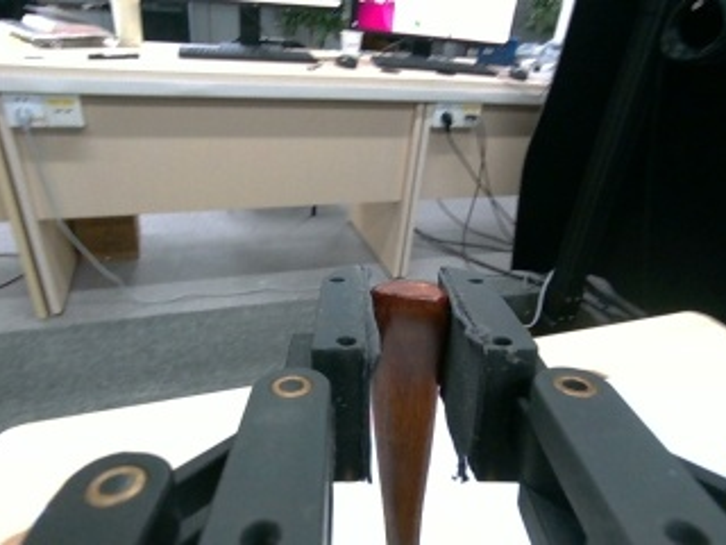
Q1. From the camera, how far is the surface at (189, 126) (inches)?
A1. 55

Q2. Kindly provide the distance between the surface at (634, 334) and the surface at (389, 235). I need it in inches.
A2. 55

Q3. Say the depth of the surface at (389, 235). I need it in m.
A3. 1.96

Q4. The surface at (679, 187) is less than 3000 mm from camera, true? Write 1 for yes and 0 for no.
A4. 1

